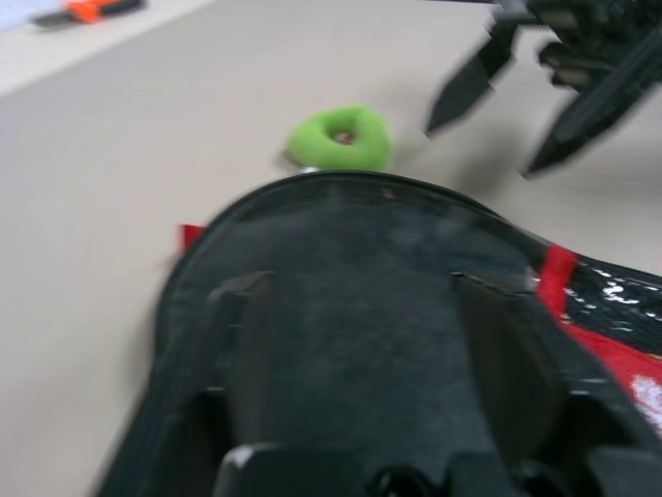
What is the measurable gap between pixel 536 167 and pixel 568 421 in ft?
0.467

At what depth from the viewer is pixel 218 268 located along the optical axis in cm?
18.9

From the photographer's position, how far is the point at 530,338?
0.071 metres

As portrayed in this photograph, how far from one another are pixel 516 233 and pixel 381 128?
0.387 ft

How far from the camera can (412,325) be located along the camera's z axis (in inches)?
6.56

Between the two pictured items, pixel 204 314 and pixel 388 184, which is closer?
pixel 204 314

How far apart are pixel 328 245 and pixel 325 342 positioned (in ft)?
0.180

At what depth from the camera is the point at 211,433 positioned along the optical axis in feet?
0.216

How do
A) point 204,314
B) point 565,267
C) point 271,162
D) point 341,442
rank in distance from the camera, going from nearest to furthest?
point 204,314
point 341,442
point 565,267
point 271,162

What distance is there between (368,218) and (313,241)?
0.107 feet

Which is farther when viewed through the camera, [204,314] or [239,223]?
[239,223]

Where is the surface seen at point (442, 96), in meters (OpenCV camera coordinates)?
(0.066, -0.091, 0.234)

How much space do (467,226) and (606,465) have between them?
0.163 meters

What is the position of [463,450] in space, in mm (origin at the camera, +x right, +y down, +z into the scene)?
(43, 62, 129)

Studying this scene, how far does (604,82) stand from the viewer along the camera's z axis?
0.538 feet

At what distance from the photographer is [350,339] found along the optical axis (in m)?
0.163

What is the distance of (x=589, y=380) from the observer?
0.208 feet

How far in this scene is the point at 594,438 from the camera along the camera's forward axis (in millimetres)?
63

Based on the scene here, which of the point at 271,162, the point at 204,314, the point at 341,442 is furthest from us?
the point at 271,162

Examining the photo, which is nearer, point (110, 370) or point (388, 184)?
point (110, 370)

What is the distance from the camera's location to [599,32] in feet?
0.611

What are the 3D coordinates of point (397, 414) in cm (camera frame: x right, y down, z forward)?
(2.4, 5.4, 13.9)
